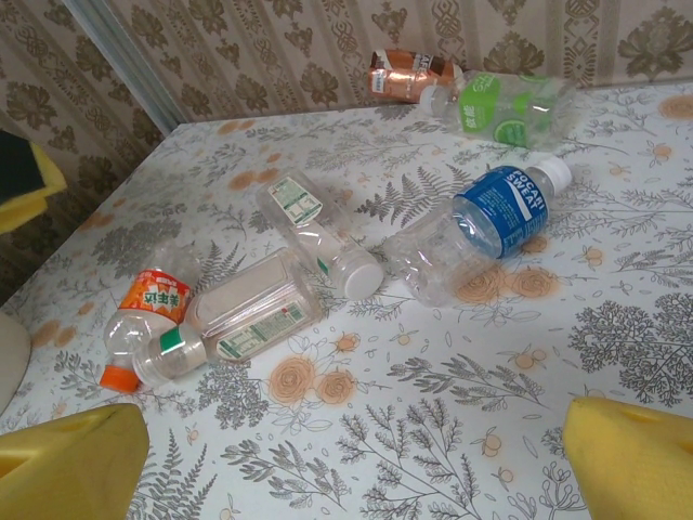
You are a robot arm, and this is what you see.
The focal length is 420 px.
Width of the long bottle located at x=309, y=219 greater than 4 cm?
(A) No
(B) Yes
B
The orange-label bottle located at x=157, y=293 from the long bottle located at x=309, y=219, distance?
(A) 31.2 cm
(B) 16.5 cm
B
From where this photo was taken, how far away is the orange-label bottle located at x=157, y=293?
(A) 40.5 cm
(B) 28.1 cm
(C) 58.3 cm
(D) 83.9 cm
A
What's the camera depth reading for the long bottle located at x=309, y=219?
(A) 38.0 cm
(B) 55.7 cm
A
